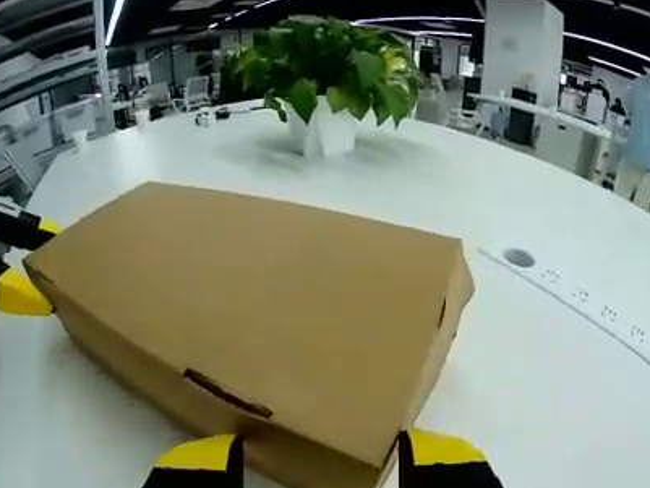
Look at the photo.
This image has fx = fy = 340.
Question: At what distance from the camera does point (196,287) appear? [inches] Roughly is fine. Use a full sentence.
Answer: Point (196,287) appears at a camera distance of 6in.

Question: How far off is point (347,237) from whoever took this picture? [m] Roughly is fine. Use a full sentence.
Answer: The estimated depth of point (347,237) from the camera is 0.19m.

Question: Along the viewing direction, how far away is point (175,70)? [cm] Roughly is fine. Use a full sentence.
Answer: The z-distance from the camera to point (175,70) is 547cm.

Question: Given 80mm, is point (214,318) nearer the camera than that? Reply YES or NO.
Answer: NO.

